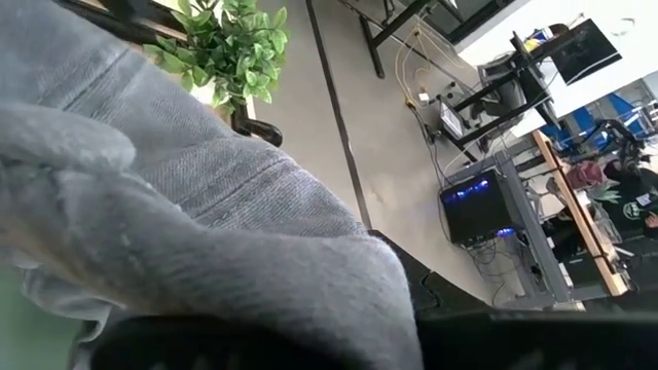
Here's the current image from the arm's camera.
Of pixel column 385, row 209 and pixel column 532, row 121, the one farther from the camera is pixel column 532, row 121.
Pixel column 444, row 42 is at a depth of 4.9 m.
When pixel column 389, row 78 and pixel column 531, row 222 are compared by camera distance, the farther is pixel column 389, row 78.
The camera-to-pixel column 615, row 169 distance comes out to 2.5 m.
